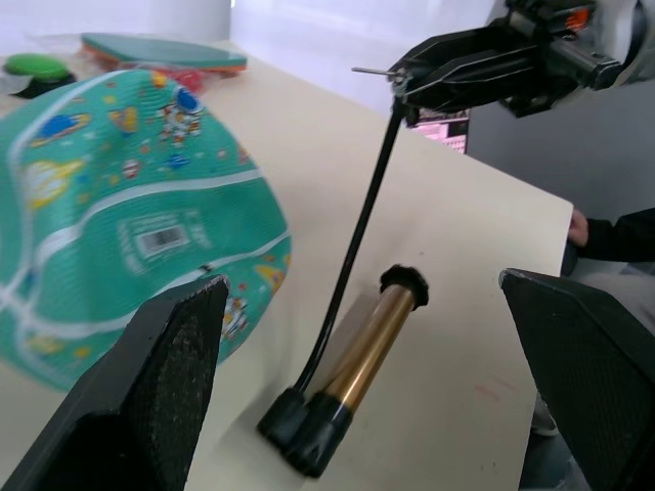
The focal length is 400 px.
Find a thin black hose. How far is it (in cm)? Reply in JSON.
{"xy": [396, 115], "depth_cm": 20.7}
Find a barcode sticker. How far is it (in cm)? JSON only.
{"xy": [154, 242], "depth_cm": 19.3}
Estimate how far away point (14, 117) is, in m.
0.165
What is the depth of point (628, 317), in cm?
6.9
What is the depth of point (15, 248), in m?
0.154
